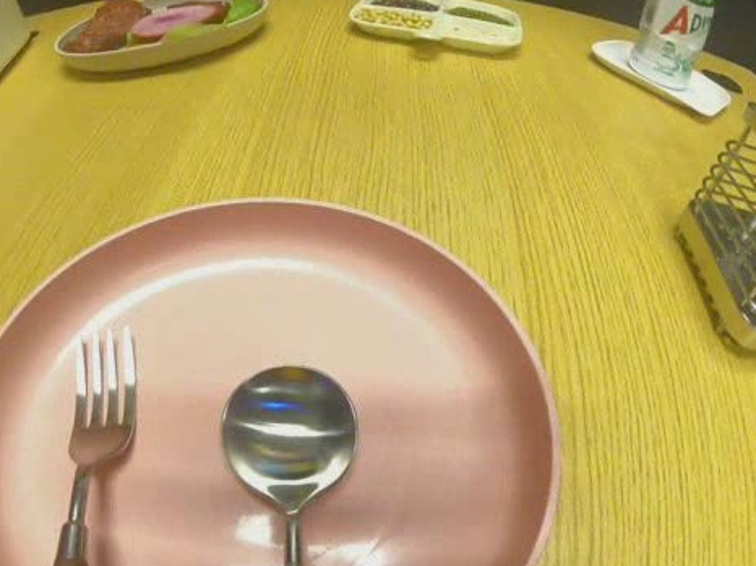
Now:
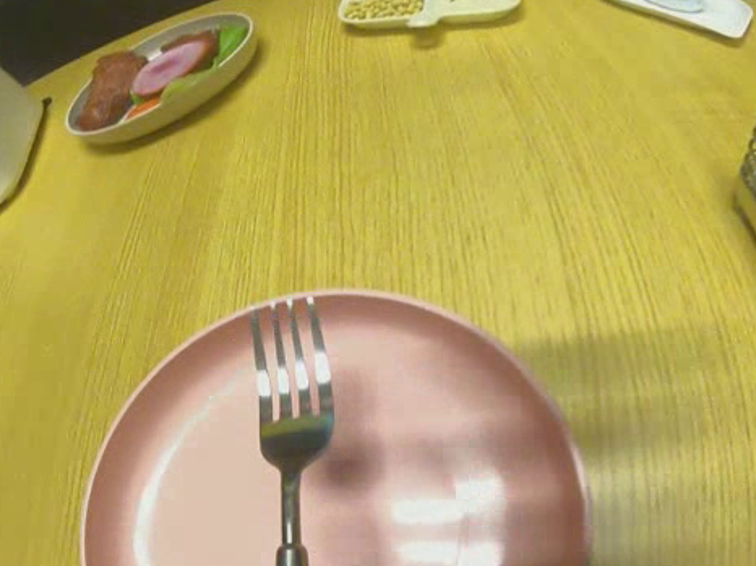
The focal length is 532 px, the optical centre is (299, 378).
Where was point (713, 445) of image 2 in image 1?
[645, 421]
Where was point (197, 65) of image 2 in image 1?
[204, 21]
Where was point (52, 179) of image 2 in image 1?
[20, 92]
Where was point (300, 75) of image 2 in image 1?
[296, 54]
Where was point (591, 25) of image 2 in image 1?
[576, 77]
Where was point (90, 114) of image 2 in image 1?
[81, 42]
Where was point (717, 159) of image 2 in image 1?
[666, 199]
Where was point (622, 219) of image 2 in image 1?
[575, 223]
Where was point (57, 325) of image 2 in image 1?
out of view
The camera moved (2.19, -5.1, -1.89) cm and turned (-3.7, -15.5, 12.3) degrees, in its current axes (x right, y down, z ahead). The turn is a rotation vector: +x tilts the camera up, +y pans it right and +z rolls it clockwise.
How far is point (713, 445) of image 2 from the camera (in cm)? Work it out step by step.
Match in image 1: (645, 421)
Lens distortion: too large to triangulate
Estimated depth ≈ 14.7 cm
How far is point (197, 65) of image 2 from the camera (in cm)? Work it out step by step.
Match in image 1: (204, 21)
Lens distortion: too large to triangulate
Estimated depth ≈ 33.9 cm
